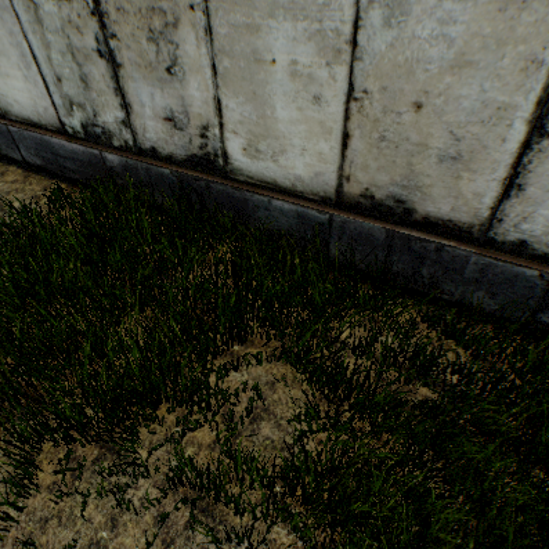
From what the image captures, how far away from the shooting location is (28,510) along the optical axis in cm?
321

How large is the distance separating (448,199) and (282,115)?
5.01 feet

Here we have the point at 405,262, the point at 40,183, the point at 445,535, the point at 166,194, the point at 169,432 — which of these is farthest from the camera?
the point at 40,183

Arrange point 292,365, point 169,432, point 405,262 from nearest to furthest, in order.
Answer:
point 169,432, point 292,365, point 405,262

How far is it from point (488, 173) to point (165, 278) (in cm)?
317

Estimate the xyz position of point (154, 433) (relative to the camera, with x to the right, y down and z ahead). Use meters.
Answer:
(-1.03, 1.37, 3.57)

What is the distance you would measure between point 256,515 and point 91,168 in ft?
15.6

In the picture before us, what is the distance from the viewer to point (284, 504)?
3.04 meters

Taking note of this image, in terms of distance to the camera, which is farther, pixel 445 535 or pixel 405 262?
pixel 405 262

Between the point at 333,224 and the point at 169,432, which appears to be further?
the point at 333,224

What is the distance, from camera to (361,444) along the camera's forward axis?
325cm

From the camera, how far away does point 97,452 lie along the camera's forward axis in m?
3.56

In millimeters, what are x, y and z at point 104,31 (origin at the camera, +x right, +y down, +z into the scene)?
(-1627, -2274, 4279)

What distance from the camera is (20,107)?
571 cm

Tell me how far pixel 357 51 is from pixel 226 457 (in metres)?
3.14

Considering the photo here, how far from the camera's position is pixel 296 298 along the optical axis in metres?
4.45

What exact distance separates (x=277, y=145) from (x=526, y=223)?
6.86 feet

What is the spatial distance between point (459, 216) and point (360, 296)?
3.53ft

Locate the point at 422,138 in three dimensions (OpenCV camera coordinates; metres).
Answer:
(1.06, -0.97, 3.60)

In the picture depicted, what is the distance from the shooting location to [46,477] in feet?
11.2

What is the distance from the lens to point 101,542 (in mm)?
3067

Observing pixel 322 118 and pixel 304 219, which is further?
pixel 304 219

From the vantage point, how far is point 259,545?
2.93m
